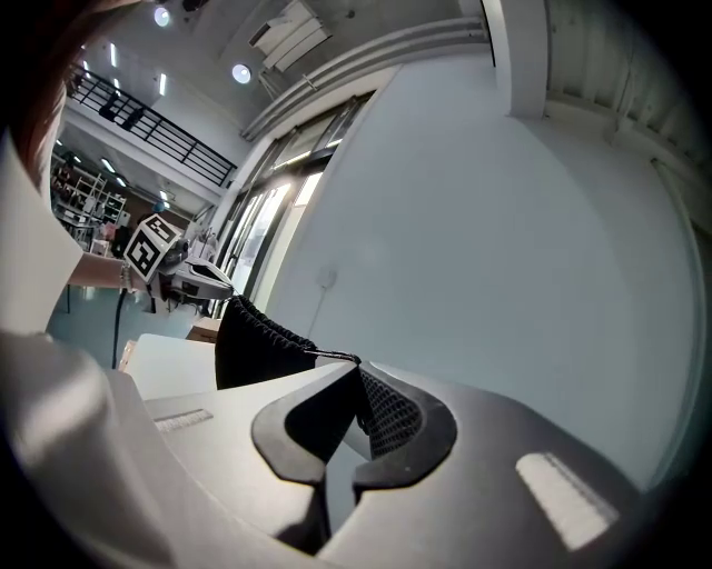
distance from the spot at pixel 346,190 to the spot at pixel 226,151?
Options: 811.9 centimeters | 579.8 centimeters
579.8 centimeters
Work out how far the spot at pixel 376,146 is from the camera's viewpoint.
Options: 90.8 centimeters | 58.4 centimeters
90.8 centimeters
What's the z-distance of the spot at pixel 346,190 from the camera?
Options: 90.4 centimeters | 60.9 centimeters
90.4 centimeters
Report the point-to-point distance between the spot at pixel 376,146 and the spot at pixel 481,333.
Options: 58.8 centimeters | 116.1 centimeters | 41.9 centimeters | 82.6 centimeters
116.1 centimeters
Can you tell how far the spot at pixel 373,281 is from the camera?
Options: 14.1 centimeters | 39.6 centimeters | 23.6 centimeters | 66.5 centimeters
66.5 centimeters
